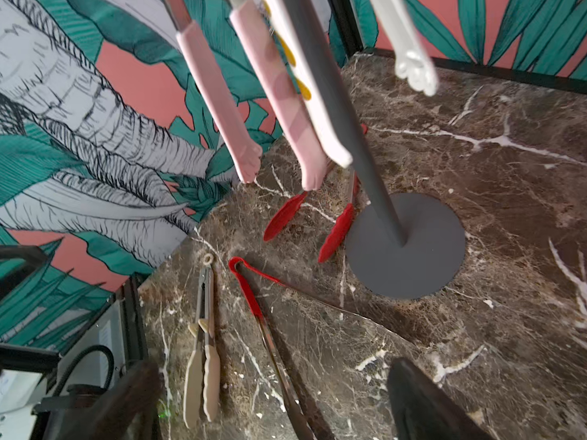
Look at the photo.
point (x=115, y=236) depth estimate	559 mm
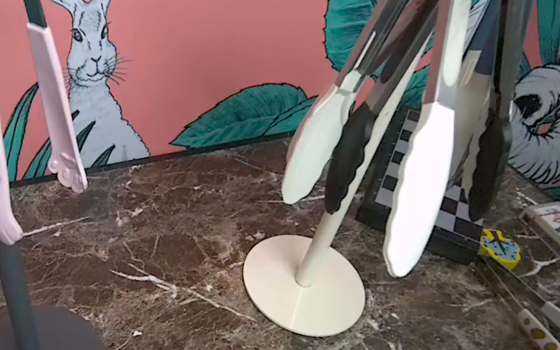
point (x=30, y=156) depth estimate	616 mm
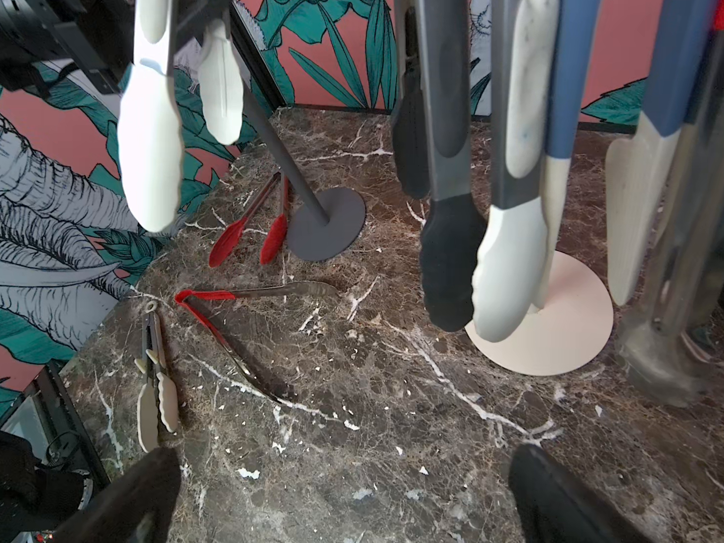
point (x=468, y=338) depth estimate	377 mm
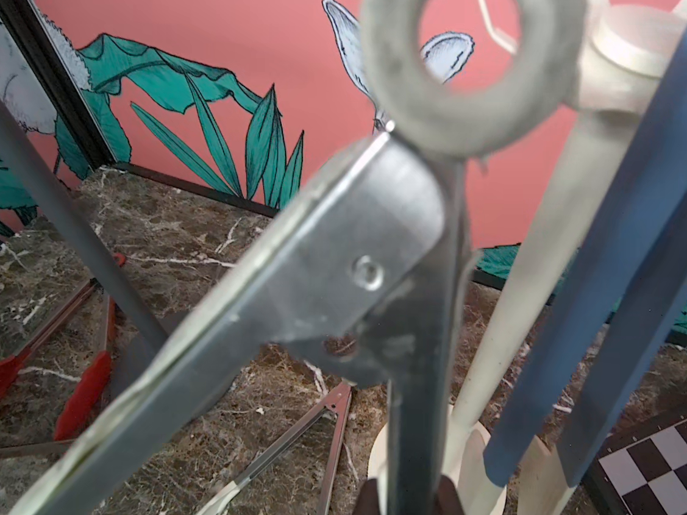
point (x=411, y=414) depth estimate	61 mm
